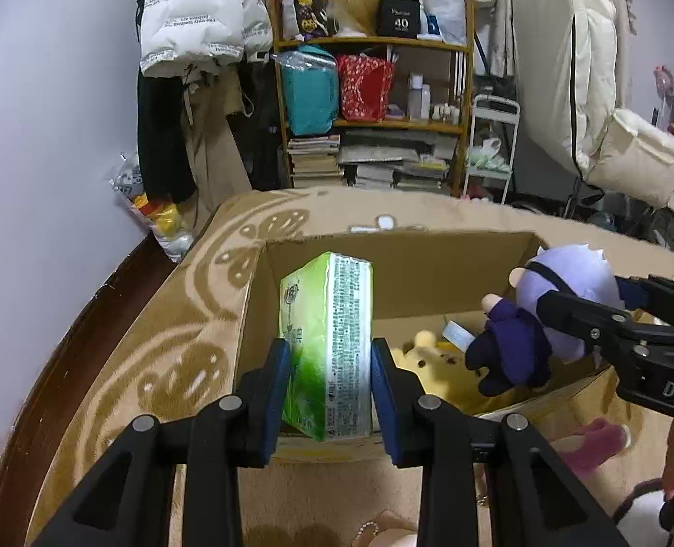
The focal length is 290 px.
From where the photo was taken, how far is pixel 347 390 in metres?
0.10

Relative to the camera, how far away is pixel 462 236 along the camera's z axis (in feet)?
0.74

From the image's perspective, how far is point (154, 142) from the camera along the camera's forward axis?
0.75 meters

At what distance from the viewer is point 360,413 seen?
3.98 inches

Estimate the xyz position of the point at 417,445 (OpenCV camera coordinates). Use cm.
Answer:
(2.1, 4.4, 6.4)

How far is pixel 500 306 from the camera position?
0.15 m

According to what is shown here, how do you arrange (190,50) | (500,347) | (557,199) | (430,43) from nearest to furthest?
(500,347) → (190,50) → (430,43) → (557,199)

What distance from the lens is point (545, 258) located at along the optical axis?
0.14 metres

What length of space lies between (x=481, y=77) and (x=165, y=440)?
1.25m

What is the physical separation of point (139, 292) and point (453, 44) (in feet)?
5.04

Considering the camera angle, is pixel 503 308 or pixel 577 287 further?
pixel 503 308

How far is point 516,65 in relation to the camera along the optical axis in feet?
2.52

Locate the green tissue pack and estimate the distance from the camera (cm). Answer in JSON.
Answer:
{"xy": [327, 342], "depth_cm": 10.3}

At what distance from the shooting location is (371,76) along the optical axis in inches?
33.54

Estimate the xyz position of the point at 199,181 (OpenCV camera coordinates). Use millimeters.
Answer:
(-505, -339, 964)

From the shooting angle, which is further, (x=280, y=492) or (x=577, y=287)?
(x=280, y=492)

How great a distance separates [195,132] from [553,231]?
3.477ft

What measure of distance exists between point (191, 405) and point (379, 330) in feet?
0.65

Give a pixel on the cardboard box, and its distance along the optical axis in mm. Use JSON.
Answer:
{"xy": [400, 265], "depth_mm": 245}
